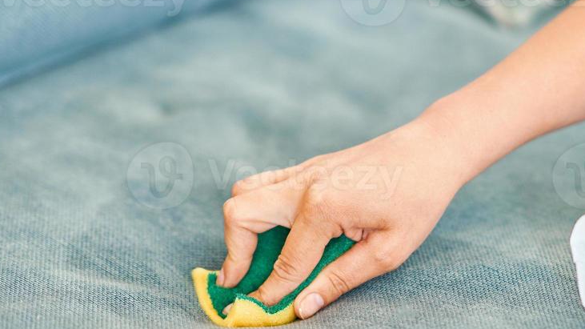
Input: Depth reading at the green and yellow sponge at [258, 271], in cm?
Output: 94.4
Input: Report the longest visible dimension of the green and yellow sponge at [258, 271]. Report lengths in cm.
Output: 10.2
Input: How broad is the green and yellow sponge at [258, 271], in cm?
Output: 5.6
